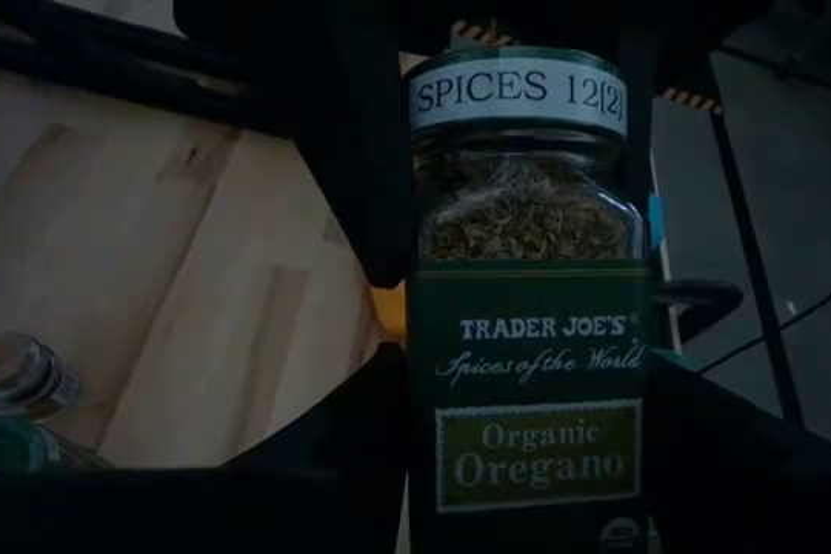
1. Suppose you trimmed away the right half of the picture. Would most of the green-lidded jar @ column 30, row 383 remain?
Yes
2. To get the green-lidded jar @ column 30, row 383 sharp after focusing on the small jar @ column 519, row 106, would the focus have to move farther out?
Yes
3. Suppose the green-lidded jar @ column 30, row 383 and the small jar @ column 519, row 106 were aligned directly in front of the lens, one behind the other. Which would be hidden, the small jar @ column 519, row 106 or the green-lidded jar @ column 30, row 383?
The green-lidded jar
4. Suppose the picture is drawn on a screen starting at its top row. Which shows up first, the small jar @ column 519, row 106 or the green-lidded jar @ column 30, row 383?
The small jar
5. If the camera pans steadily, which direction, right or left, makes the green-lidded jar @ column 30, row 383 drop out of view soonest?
Right
